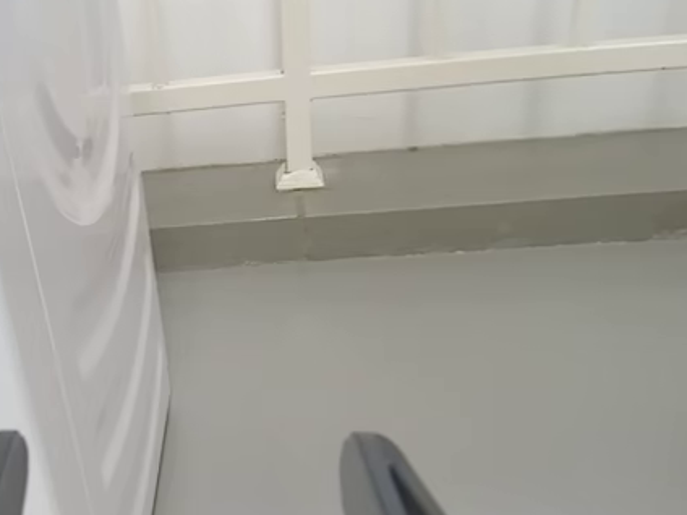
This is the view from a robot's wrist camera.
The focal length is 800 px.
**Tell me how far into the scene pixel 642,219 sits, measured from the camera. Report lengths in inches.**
48.0 in or so.

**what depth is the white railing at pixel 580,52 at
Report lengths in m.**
Estimated at 1.249 m.

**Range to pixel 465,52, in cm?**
128.4 cm.

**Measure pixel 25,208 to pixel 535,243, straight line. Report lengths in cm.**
Estimated: 92.4 cm.

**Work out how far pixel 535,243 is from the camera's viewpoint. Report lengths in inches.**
Depth: 47.9 in.

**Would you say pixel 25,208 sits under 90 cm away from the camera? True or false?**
True

